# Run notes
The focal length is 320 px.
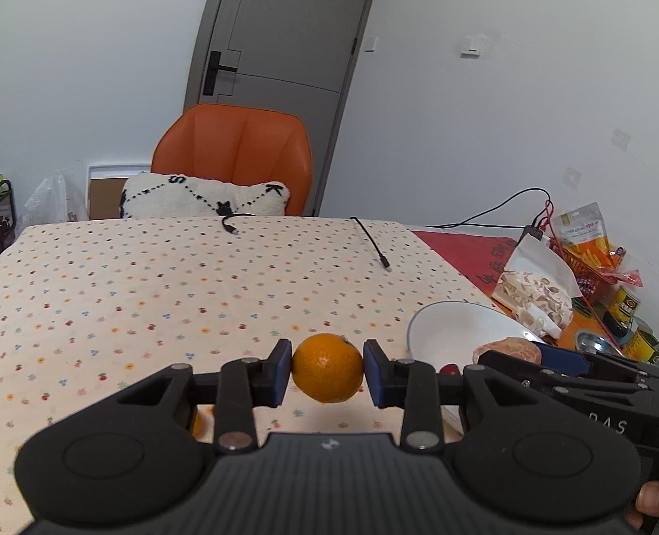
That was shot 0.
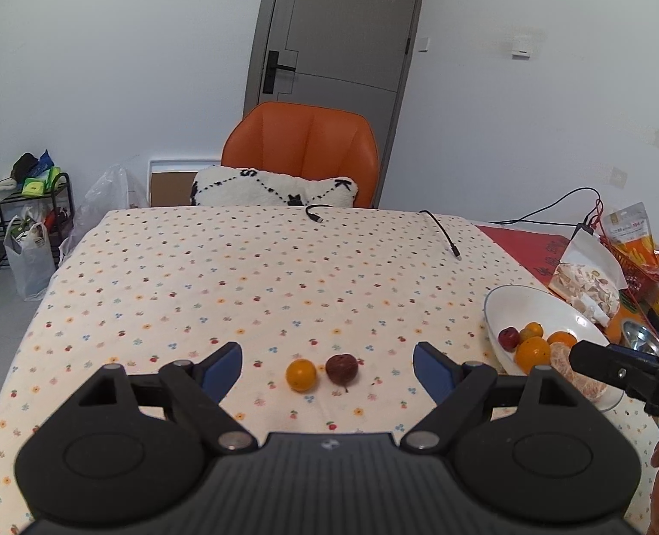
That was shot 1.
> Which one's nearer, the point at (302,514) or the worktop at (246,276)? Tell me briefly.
Looks like the point at (302,514).
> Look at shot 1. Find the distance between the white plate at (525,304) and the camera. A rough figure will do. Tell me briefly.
Roughly 351 millimeters.
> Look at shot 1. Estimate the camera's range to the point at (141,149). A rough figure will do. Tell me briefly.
The depth is 1376 millimeters.
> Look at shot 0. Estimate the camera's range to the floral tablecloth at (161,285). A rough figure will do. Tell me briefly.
It's about 314 millimeters away.
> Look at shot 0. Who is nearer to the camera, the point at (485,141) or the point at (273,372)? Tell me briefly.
The point at (273,372) is nearer the lens.
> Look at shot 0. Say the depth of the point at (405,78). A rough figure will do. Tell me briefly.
Depth: 1240 millimeters.
